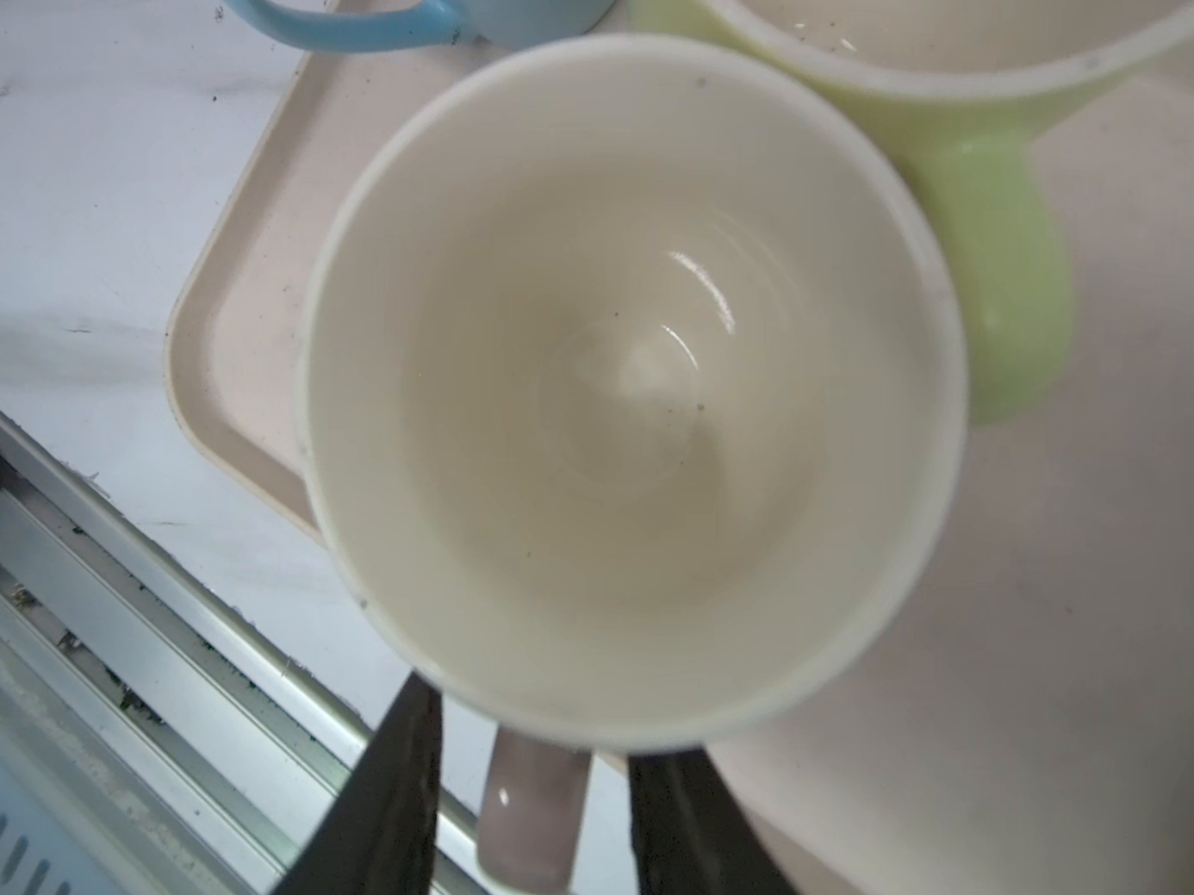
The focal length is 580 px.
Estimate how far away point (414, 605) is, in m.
0.075
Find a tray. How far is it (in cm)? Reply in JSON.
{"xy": [1153, 596], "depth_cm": 14.4}
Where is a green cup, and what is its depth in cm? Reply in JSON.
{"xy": [1011, 282], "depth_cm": 7.4}
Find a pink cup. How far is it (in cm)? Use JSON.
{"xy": [624, 381], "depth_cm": 14.8}
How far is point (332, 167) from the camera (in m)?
0.194
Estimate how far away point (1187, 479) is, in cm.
14.4
